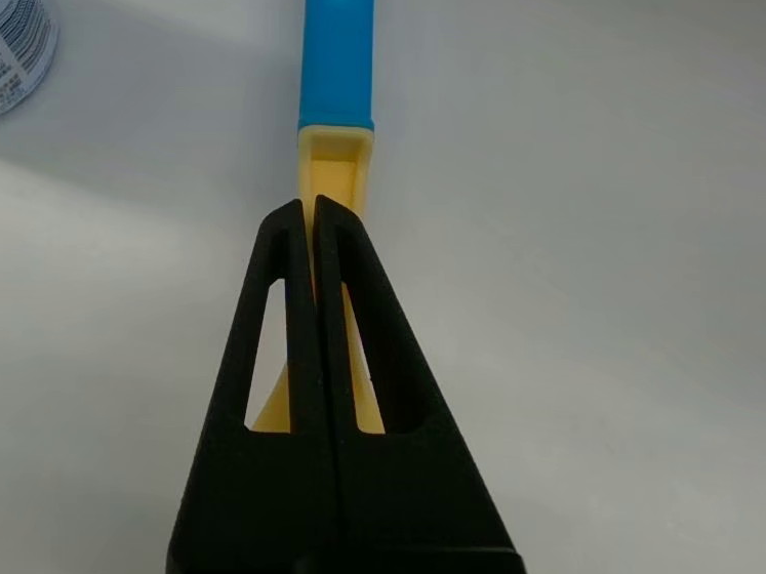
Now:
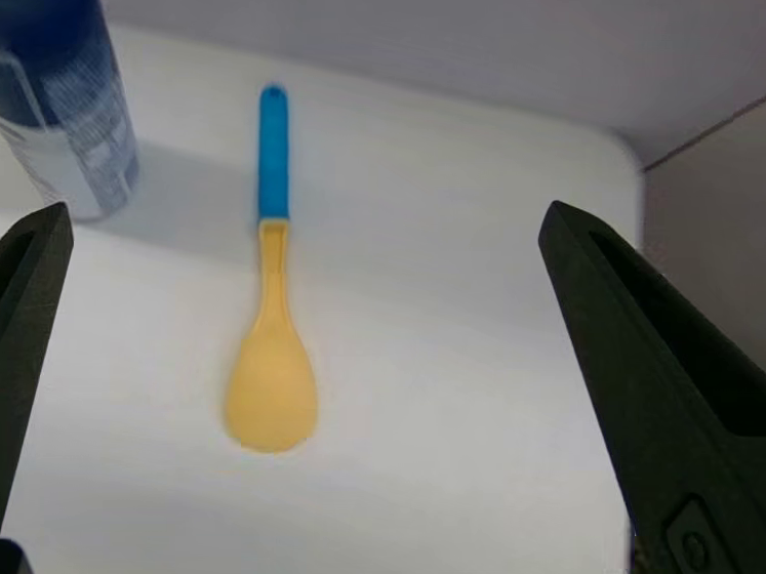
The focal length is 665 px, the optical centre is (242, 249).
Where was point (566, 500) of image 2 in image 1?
out of view
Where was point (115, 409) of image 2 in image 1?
out of view
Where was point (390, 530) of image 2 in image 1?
out of view
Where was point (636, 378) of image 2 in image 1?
on the gripper
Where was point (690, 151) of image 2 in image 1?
out of view
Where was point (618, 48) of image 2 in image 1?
out of view
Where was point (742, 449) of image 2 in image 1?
on the gripper
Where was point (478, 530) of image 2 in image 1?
out of view
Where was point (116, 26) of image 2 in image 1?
out of view
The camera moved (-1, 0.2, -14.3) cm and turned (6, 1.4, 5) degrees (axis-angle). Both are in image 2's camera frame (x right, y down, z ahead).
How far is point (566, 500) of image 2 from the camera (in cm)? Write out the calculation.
Match in image 1: out of view, so can't triangulate
Depth by eye ≈ 33.2 cm
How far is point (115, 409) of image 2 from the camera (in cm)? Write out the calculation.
Match in image 1: out of view, so can't triangulate
Depth by eye ≈ 32.8 cm
